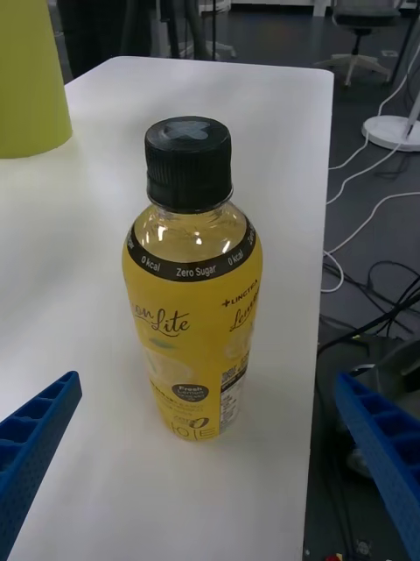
The estimated width of the cap at (187, 161) is 1.1 inches.
Looking through the camera, the cap at (187, 161) is about 4.3 inches away.
